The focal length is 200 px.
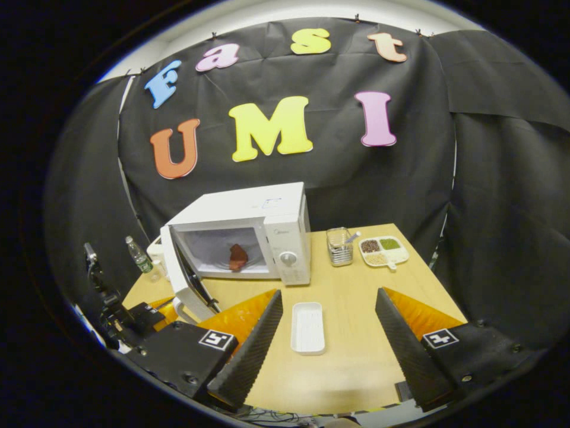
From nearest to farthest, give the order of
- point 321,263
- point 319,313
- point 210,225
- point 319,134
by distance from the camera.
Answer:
point 319,313 → point 210,225 → point 321,263 → point 319,134

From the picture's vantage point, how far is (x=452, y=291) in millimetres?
731

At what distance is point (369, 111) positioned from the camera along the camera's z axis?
664mm

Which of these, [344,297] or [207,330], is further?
[344,297]

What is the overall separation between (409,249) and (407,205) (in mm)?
350

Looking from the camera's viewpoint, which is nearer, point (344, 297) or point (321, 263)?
point (344, 297)

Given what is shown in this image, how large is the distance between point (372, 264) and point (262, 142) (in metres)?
0.726

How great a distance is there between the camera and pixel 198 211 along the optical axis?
58.4 cm

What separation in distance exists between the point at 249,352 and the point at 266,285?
522 mm

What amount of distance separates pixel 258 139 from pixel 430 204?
944 millimetres

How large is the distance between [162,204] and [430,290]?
1294mm

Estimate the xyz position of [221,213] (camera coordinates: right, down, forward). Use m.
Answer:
(-0.185, -0.004, 0.531)

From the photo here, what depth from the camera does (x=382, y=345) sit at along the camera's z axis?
0.280 metres

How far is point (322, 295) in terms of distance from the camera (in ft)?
1.568

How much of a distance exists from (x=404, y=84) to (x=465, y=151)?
47.5cm

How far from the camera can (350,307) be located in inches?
16.41

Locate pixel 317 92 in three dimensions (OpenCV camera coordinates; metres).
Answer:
(0.112, -0.624, 0.688)

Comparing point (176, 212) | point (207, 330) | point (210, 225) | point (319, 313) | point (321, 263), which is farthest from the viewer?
point (176, 212)

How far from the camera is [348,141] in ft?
2.447

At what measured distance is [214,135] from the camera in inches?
31.20

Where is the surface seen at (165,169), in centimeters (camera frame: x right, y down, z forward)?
(-66.2, -26.8, 86.2)

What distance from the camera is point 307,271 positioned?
1.644ft

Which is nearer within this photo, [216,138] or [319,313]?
[319,313]
